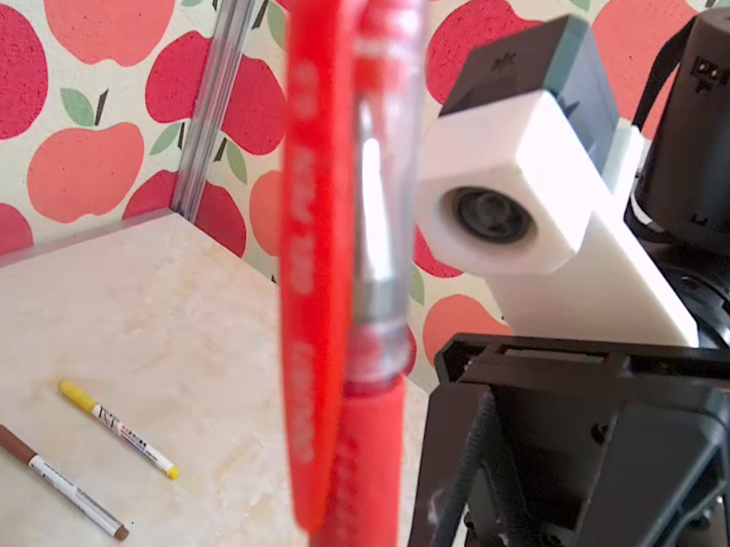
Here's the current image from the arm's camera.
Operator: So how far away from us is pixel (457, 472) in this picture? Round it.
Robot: It's 14 centimeters away.
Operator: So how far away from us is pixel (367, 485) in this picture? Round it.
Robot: It's 6 centimeters away.
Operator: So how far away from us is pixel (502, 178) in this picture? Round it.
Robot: It's 11 centimeters away.
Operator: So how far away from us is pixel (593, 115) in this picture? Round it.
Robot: It's 12 centimeters away.
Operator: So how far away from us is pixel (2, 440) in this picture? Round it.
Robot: It's 44 centimeters away.
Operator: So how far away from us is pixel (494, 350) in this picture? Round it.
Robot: It's 18 centimeters away.
